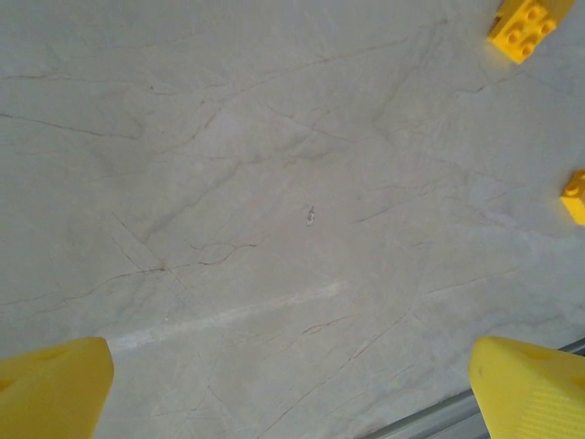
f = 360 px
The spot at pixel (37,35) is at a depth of 15.4 centimetres.
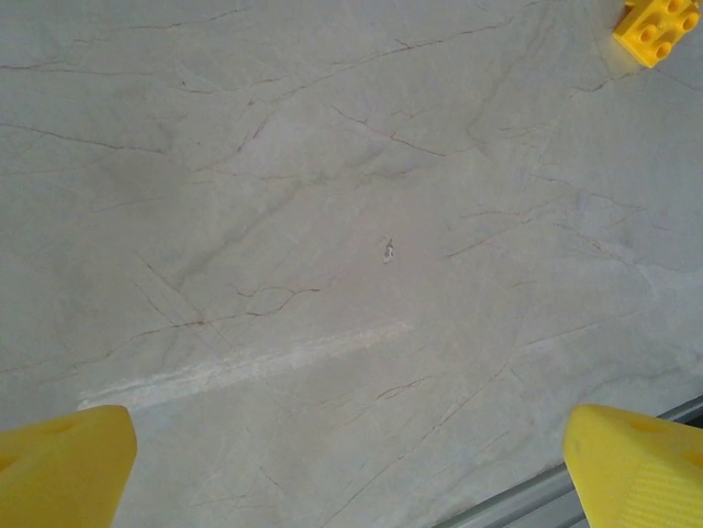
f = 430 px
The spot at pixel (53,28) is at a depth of 13.9 centimetres.
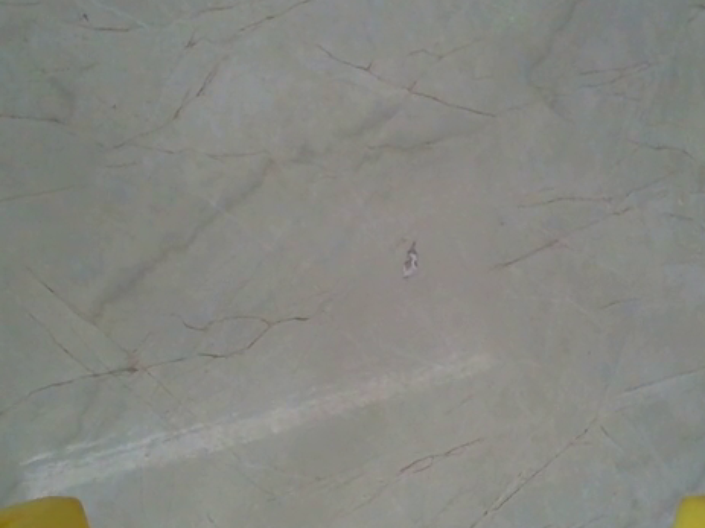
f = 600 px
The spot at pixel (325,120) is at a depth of 17.6 centimetres.
